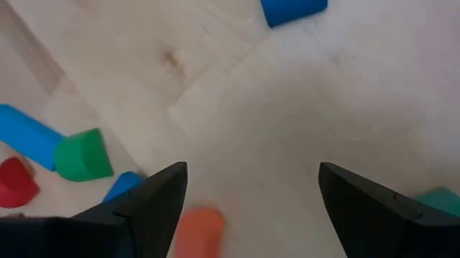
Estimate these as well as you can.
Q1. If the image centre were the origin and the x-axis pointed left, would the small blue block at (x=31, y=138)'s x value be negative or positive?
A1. Positive.

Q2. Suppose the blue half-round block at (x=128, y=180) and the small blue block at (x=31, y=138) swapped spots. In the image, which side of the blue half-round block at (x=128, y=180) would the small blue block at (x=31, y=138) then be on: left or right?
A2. Right.

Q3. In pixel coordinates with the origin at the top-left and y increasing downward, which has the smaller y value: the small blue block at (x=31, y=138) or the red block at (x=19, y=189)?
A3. The small blue block.

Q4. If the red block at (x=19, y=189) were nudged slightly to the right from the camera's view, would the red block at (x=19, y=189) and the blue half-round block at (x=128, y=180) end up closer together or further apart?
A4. Closer together.

